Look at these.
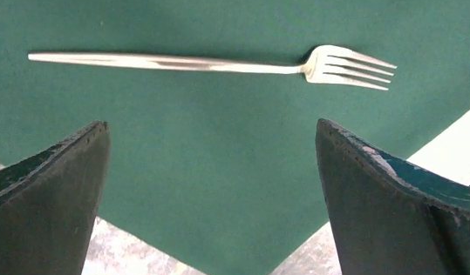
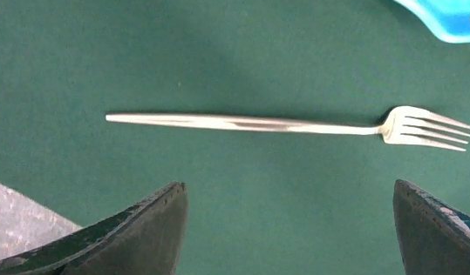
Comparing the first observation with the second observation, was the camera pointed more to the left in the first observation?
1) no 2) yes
1) no

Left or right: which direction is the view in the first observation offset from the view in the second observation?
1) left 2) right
2) right

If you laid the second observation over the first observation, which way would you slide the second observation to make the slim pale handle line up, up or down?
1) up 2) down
1) up

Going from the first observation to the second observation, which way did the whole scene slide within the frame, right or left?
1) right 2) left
1) right

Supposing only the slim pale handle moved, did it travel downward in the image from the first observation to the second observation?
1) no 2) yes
2) yes

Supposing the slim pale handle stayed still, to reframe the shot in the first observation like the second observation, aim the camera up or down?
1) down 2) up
2) up

